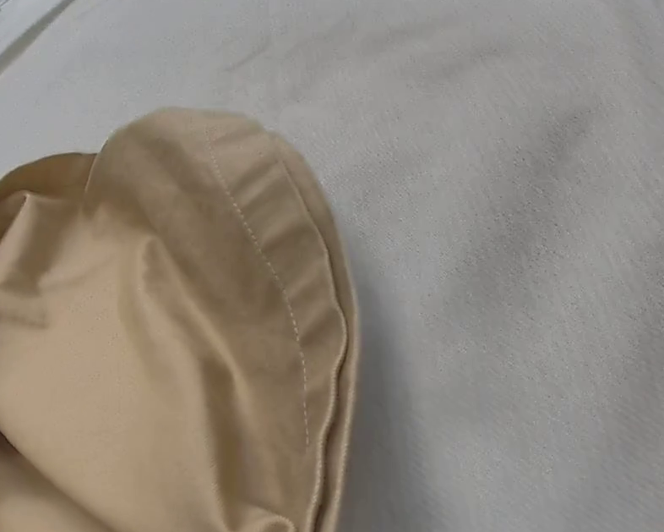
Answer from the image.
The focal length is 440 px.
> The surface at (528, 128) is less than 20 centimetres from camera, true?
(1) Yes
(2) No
1
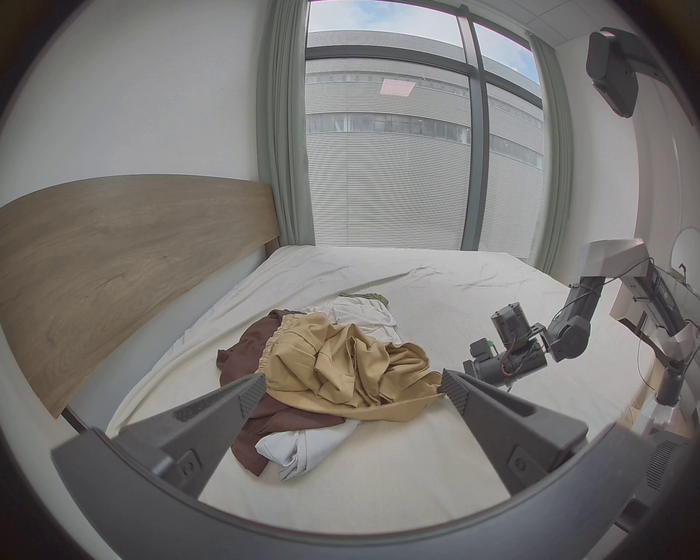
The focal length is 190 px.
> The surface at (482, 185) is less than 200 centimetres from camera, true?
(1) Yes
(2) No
1
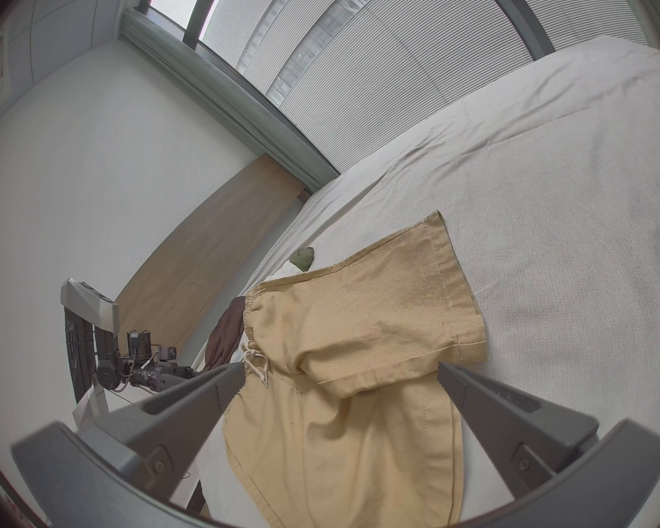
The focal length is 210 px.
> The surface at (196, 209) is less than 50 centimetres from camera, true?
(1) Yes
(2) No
2
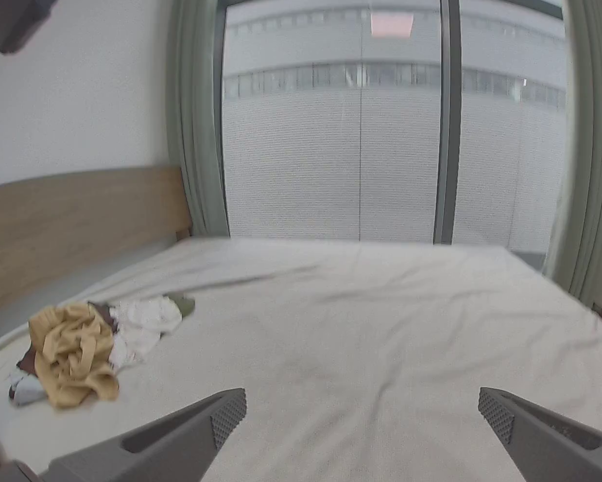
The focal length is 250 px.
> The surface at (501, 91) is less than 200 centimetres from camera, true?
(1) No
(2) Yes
2
